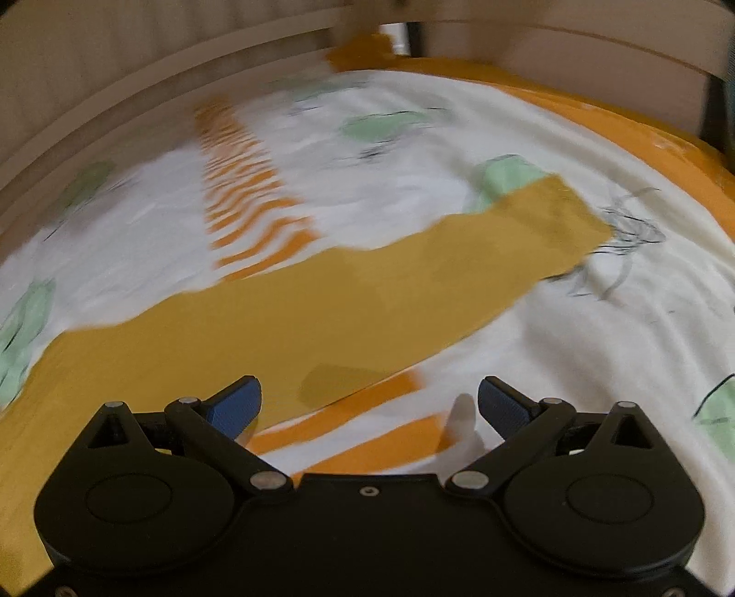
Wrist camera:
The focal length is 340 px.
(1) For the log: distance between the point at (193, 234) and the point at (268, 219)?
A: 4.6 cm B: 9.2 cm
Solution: B
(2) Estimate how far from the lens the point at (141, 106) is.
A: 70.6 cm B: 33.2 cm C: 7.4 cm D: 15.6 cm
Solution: A
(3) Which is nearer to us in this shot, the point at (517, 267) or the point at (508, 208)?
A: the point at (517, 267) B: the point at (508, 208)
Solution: A
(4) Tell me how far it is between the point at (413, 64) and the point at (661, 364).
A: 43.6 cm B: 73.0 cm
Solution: B
